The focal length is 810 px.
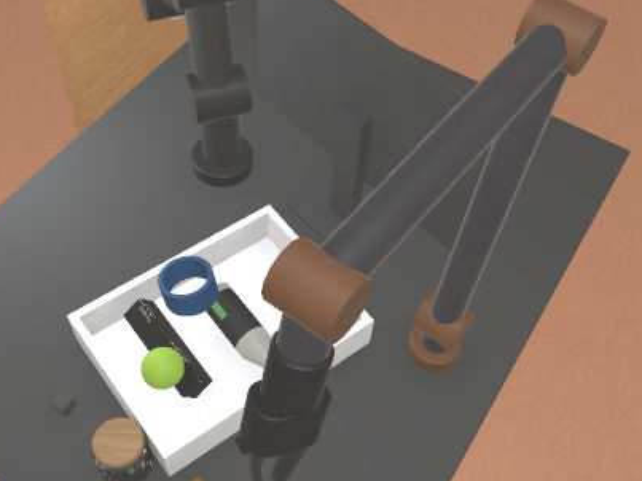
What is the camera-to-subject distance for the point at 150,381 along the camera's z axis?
1.242m

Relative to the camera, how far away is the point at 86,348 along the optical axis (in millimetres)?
1305

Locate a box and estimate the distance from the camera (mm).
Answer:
(168, 336), 1316 mm

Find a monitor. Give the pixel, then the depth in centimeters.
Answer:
[349,101], 134.4 centimeters

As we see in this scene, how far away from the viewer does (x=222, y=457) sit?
1.262m

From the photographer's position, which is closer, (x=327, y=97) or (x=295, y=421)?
(x=295, y=421)

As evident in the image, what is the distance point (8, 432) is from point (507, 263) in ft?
2.988

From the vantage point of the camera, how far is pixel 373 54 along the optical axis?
4.052ft

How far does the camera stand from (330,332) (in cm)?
69.5

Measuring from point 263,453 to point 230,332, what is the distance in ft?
1.771

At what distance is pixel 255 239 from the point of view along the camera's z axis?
1495 millimetres

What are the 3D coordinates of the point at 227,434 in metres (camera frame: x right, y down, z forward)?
(-0.148, 0.305, 1.268)

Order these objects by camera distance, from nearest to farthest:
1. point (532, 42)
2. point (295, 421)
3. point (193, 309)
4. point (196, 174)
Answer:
point (295, 421) → point (532, 42) → point (193, 309) → point (196, 174)

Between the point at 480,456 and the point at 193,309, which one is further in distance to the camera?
the point at 480,456

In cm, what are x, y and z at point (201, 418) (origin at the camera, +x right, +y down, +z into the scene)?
(-19.2, 28.6, 129.6)

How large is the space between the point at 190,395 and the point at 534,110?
702 millimetres

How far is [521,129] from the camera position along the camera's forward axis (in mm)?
978

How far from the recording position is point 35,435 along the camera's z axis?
126.9cm

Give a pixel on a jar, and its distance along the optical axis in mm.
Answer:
(121,453), 1160 mm

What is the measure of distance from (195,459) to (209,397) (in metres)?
0.106

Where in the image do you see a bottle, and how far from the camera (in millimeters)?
[239,325], 1333 millimeters
